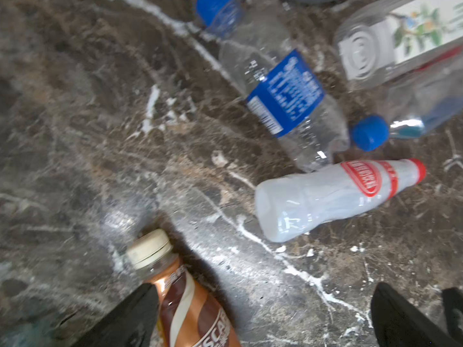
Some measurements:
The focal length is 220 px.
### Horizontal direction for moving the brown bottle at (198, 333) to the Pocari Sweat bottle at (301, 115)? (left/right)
Right.

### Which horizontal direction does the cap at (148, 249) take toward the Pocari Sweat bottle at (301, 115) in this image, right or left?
Right.

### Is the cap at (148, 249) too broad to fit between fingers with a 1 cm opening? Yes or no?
Yes.

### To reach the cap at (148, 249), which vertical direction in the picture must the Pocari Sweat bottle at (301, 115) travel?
Down.

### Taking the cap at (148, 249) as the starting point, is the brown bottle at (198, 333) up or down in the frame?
Down.

